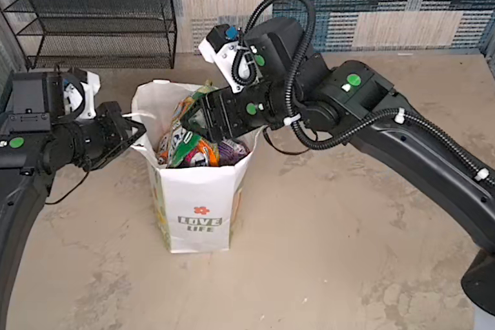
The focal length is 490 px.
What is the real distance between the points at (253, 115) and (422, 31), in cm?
79.6
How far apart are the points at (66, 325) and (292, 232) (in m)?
0.428
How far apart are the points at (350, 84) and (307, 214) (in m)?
0.490
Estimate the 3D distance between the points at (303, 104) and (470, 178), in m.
0.183
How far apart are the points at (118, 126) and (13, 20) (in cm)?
65.3
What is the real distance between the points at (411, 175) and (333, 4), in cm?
73.2
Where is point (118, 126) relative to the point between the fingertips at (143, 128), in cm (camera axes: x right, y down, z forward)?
-1.5, -0.9, -10.2
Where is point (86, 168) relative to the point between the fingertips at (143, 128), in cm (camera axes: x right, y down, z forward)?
-7.1, 5.6, -6.6
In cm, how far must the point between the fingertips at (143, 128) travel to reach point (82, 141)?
14.5
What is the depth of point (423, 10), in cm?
120.0
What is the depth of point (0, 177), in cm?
51.6
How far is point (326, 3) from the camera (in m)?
1.174
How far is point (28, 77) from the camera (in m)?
0.591
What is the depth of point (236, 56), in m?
0.643
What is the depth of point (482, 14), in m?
1.211
